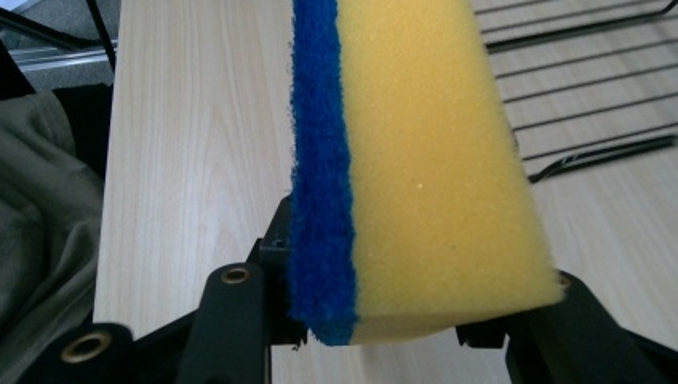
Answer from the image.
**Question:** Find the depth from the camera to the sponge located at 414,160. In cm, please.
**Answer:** About 5.9 centimeters.

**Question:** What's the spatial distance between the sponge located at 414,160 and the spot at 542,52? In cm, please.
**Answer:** Straight line: 25.1 centimeters.

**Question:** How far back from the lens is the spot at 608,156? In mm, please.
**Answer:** Looks like 212 millimeters.

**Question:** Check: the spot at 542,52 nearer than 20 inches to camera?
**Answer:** Yes.

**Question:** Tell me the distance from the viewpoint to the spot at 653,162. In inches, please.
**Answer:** About 8.3 inches from the camera.

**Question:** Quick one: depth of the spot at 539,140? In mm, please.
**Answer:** The camera is 218 millimeters from the spot at 539,140.

